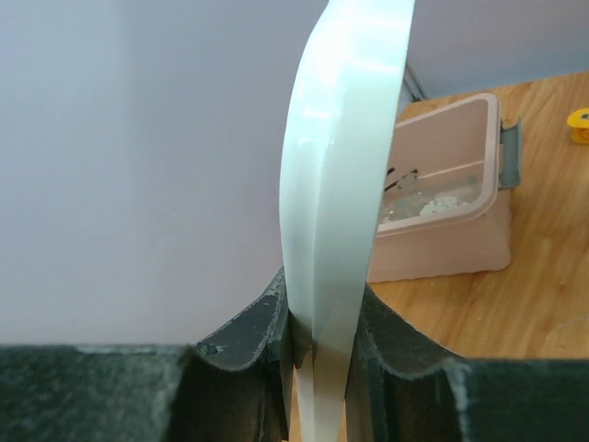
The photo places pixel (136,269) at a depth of six hundred nine millimetres.
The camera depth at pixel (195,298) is six hundred sixty-six millimetres.
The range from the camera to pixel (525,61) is seven hundred eleven millimetres.
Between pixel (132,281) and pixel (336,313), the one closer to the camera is pixel (336,313).
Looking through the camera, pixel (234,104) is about six hundred eighty-three millimetres away.
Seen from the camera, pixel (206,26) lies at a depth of six hundred forty-five millimetres.
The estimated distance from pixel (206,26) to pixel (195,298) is four hundred thirty-nine millimetres.
